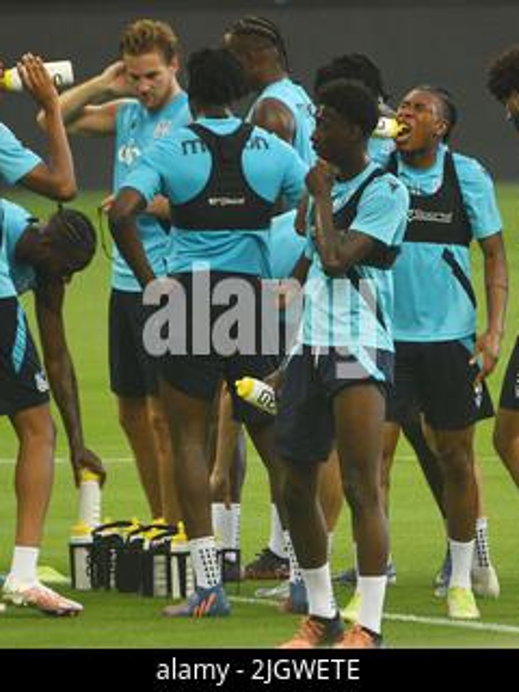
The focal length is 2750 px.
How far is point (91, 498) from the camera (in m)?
13.195
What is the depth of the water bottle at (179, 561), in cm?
1263.3
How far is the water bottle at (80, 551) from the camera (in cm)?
1295.3
